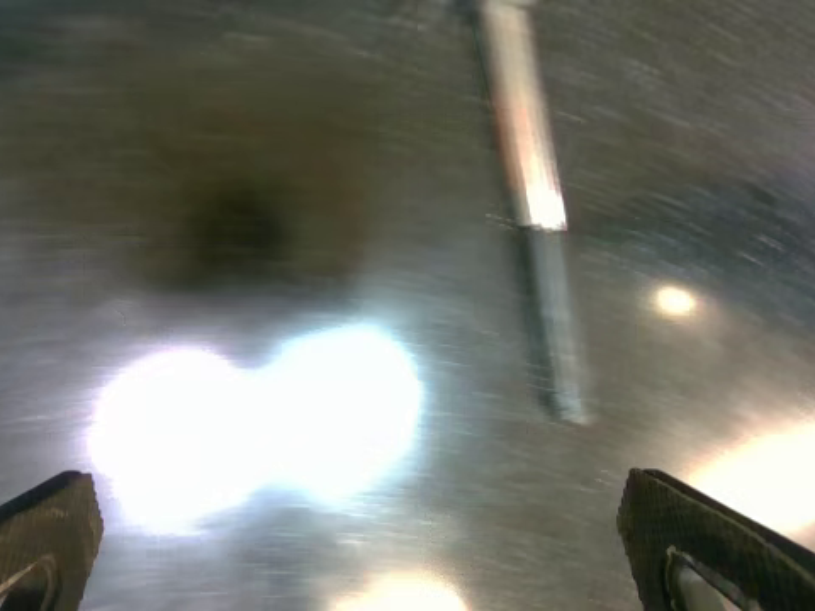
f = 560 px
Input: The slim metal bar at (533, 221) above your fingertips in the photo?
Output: yes
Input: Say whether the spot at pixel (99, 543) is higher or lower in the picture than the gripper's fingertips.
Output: lower
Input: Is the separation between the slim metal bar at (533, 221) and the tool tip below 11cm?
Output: no
